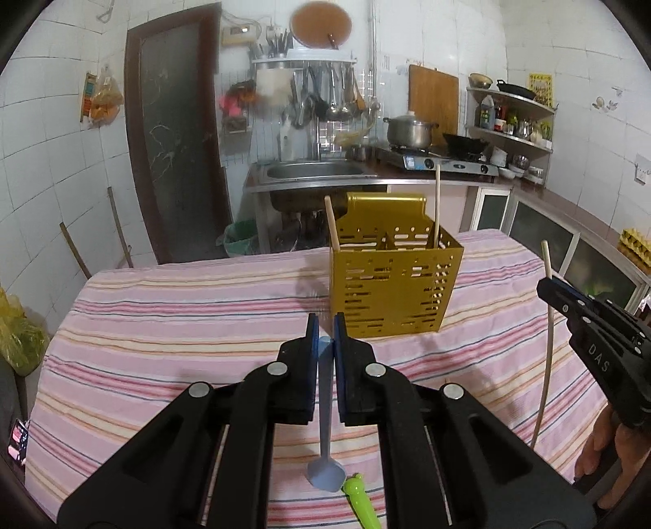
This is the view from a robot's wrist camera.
Q: Okay, the point at (294, 51) versus the point at (254, 316): which one's closer to the camera?
A: the point at (254, 316)
Q: Okay, the point at (137, 172) versus the point at (433, 254): which one's closer to the camera?
A: the point at (433, 254)
Q: Okay, the point at (483, 188) versus the point at (413, 197): which one's closer to the camera?
A: the point at (413, 197)
Q: How far off is the point at (433, 254) from the point at (294, 51)? Use cm. Roughly is fine.
A: 145 cm
Q: Tell me how far into the scene the point at (410, 61) sits, measured from the camera. Use cm. Roughly is fine.
A: 122 cm
